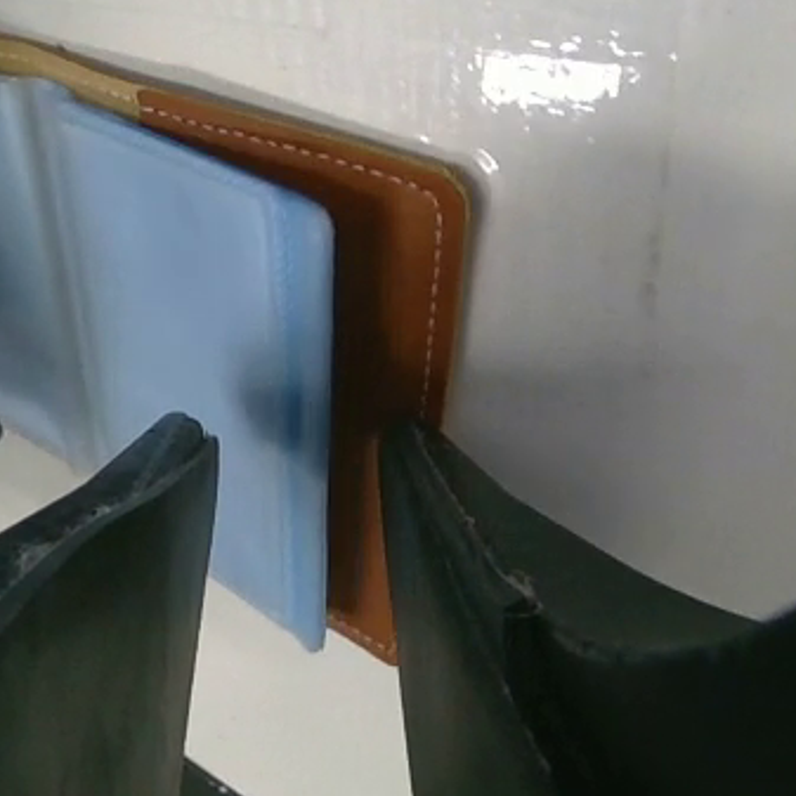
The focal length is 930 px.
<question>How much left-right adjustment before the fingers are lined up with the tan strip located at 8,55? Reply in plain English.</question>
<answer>Measured sideways from the fingers, the position of the tan strip located at 8,55 is 2.1 in left.</answer>
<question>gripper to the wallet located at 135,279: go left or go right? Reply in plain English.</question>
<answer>Relative to the gripper, the wallet located at 135,279 is on the left.</answer>
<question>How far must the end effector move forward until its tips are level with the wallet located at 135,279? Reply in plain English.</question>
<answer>The forward distance from the fingertips along the approach axis to the wallet located at 135,279 is 1.3 in.</answer>
